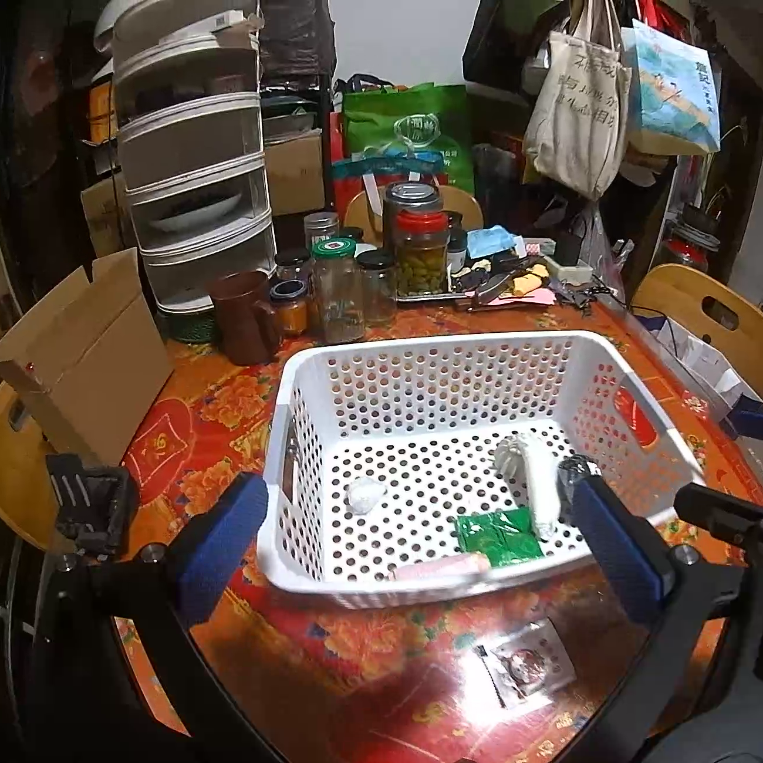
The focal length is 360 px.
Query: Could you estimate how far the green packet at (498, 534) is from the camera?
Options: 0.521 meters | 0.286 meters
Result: 0.286 meters
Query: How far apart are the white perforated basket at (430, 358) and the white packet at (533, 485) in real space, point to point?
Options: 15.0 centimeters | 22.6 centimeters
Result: 15.0 centimeters
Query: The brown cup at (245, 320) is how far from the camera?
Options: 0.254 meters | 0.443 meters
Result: 0.443 meters
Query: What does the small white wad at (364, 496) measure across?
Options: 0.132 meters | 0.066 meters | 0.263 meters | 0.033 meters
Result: 0.033 meters
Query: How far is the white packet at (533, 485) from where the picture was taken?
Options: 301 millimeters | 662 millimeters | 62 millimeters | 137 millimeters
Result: 301 millimeters
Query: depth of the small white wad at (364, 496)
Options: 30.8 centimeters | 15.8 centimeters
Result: 30.8 centimeters
